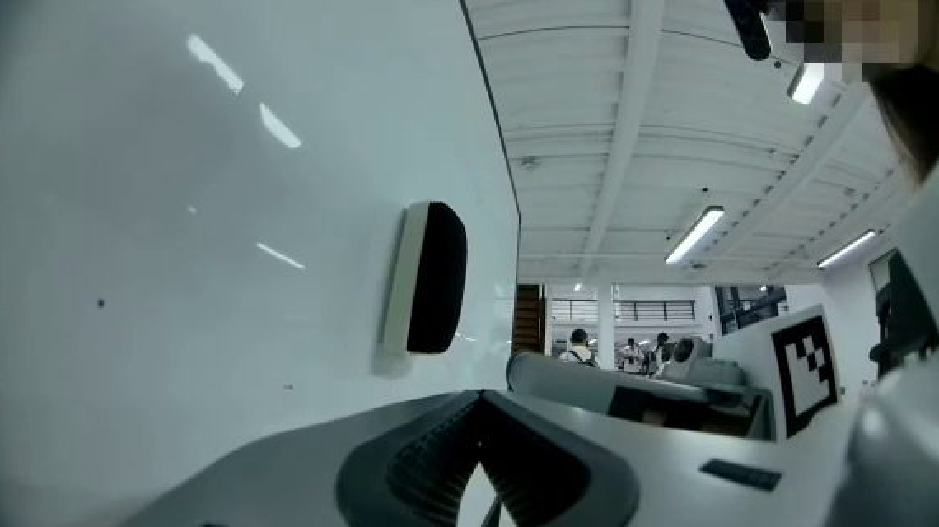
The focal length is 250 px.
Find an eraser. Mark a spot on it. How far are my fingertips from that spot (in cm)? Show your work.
Where the fingertips would meet: pixel (497, 388), depth ≈ 11.0 cm
Eraser: pixel (427, 275), depth ≈ 17.3 cm
Ahead = object depth - fingertip depth = 17.3 - 11.0 = 6.3 cm
Right of the fingertips ≈ -4.5 cm
Down from the fingertips ≈ -5.2 cm
Straight-line distance = √(ahead² + right² + down²) = √(6.3² + (-4.5)² + (-5.2)²) = 9.3 cm
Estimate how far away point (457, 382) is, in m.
0.303
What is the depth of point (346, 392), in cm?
13.1
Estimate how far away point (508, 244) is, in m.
0.607
